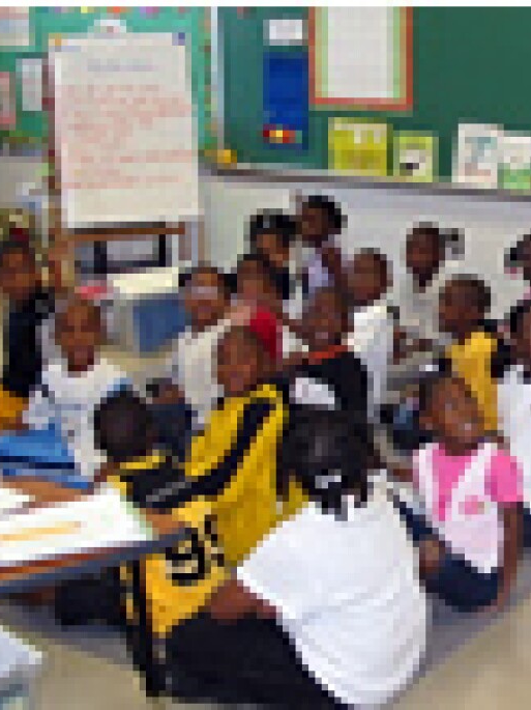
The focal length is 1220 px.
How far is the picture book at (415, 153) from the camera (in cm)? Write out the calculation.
Edges: (415, 130), (415, 182)
Physical size ≈ 25.5 cm
Size in the image = 182 − 130 = 52 px
Depth = focal length × physical size / size in the image = 1220 × 25.5 / 52 = 598.3 cm
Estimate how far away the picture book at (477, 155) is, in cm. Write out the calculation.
Edges: (477, 123), (477, 188)
Physical size ≈ 31.2 cm
Size in the image = 188 − 123 = 65 px
Depth = focal length × physical size / size in the image = 1220 × 31.2 / 65 = 585.6 cm
